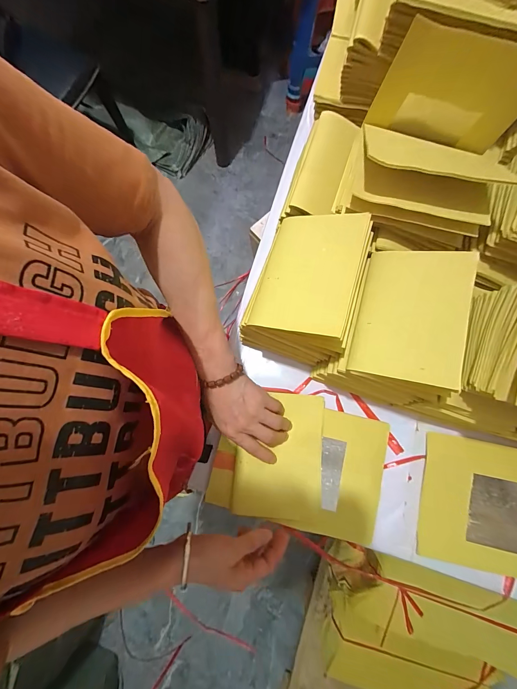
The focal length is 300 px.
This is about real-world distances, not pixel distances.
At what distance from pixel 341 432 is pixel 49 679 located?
53.86 inches

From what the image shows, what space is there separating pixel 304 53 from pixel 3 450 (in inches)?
78.64

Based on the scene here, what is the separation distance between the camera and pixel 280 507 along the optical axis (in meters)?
0.387

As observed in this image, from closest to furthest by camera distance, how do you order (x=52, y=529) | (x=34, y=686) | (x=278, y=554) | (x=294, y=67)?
(x=52, y=529) < (x=278, y=554) < (x=34, y=686) < (x=294, y=67)

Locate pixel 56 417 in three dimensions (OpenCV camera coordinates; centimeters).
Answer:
(-11.1, 4.0, 16.4)

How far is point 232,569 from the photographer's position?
32.0cm

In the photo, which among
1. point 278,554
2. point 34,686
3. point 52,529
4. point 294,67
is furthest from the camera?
point 294,67

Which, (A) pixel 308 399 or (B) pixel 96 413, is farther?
(A) pixel 308 399

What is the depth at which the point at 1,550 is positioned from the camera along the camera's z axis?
0.145 meters

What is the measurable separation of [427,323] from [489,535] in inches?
12.42

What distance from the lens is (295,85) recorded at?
62.33 inches

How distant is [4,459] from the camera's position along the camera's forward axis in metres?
0.141

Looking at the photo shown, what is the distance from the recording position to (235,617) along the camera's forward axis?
3.872 ft

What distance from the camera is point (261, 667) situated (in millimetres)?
1135

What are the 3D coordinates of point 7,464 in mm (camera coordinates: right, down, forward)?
(-120, 57, 142)

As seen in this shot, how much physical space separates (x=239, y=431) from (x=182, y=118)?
5.657ft

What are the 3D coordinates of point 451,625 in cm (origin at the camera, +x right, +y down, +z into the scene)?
(52.0, 76.0, 80.3)

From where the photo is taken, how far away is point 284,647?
1.118 m

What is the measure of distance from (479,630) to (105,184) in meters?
1.256

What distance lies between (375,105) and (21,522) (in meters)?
0.501

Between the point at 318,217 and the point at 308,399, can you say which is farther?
the point at 308,399

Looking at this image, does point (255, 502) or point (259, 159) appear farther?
point (259, 159)

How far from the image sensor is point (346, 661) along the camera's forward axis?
39.00 inches
